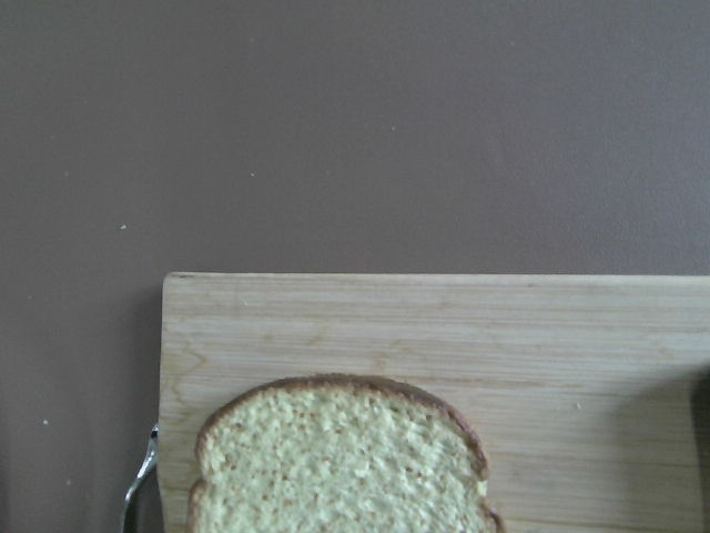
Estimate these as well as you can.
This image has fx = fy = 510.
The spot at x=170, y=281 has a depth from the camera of 21.2 centimetres.
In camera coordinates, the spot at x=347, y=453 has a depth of 17.8 centimetres.
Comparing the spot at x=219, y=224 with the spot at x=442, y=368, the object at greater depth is the spot at x=219, y=224.
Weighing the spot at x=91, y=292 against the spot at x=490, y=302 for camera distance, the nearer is the spot at x=490, y=302.
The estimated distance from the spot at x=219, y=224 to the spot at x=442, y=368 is 11.4 centimetres.
